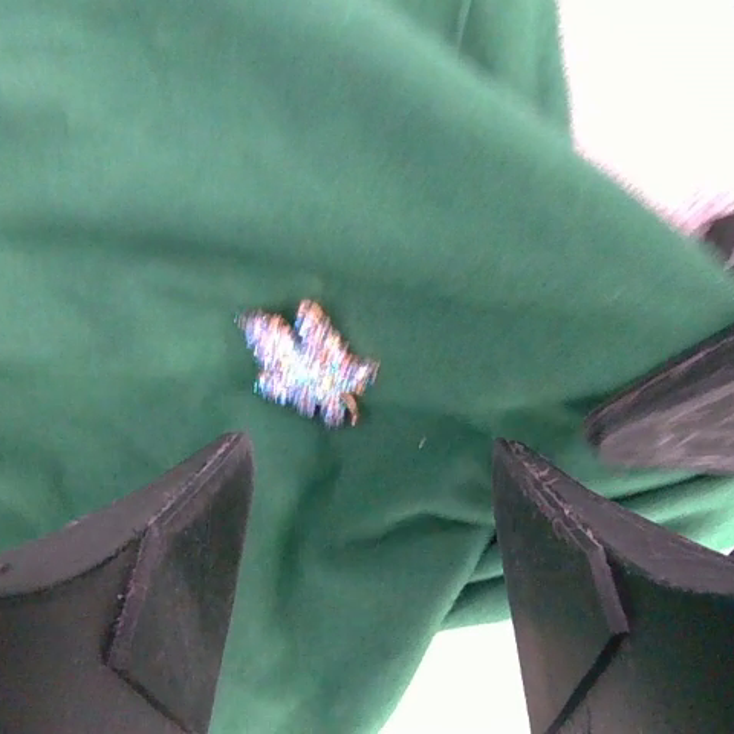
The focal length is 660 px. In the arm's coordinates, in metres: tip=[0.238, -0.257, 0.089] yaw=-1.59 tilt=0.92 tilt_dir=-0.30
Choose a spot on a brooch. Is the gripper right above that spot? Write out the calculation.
Brooch: pixel (306, 367)
Where the gripper would land: (306, 428)
Gap right in the picture ≈ -0.001 m
Gap up in the picture ≈ 0.018 m
Picture right, in the arm's axes = (cos(yaw), sin(yaw)) = (cos(-1.59), sin(-1.59)) = (-0.019, -1.000)
Picture up, in the arm's axes = (-sin(yaw), cos(yaw)) = (1.000, -0.019)
Move = gap right · picture right + gap up · picture up = -0.001 · (-0.019, -1.000) + 0.018 · (1.000, -0.019) = (0.018, 0.001) m
New position = tip + move = (0.238, -0.257) + (0.018, 0.001) = (0.256, -0.256) m
Length of the move = √(0.018² + 0.001²) = 0.018 m
Lined up (within 0.02 m)? 0.018 < 0.02, so yes
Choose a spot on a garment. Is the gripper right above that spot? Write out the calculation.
Garment: pixel (6, 199)
Where the gripper would land: (306, 428)
Gap right in the picture ≈ -0.082 m
Gap up in the picture ≈ 0.064 m
Picture right, in the arm's axes = (cos(yaw), sin(yaw)) = (cos(-1.59), sin(-1.59)) = (-0.019, -1.000)
Picture up, in the arm's axes = (-sin(yaw), cos(yaw)) = (1.000, -0.019)
Move = gap right · picture right + gap up · picture up = -0.082 · (-0.019, -1.000) + 0.064 · (1.000, -0.019) = (0.066, 0.081) m
New position = tip + move = (0.238, -0.257) + (0.066, 0.081) = (0.304, -0.176) m
Length of the move = √(0.066² + 0.081²) = 0.104 m
Lined up (within 0.02 m)? 0.104 ≥ 0.02, so no
